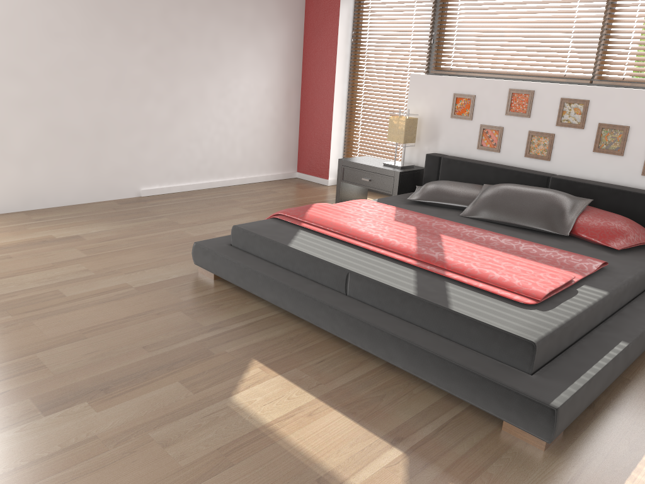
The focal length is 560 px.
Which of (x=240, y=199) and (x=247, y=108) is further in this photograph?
(x=247, y=108)

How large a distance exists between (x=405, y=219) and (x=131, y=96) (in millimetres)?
2695

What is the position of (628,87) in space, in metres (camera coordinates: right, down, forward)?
(2.19, -1.11, 3.99)

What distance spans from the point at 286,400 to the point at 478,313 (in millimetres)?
833

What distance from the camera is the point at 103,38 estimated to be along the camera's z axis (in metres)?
4.44

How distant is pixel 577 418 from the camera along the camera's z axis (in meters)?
2.13

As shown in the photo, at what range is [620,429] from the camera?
2.08 m

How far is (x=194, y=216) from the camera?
4.50 metres

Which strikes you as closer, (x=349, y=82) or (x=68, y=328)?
(x=68, y=328)

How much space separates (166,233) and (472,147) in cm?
253

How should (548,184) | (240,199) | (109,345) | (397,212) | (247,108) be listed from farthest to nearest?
(247,108), (240,199), (548,184), (397,212), (109,345)

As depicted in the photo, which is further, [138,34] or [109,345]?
[138,34]

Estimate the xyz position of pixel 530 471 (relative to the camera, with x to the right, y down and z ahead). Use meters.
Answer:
(0.68, 0.75, 1.82)

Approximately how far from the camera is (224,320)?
2739mm

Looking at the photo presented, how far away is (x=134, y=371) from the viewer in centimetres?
225

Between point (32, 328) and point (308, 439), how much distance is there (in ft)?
4.74

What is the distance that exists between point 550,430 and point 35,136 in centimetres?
407

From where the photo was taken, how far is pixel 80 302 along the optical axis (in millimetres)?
2828

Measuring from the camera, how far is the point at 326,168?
19.6ft

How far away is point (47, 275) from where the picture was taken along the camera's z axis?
314cm

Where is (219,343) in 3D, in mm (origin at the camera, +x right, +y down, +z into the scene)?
(-464, 456, 2517)

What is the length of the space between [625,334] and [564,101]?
216 centimetres

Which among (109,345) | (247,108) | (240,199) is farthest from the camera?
(247,108)
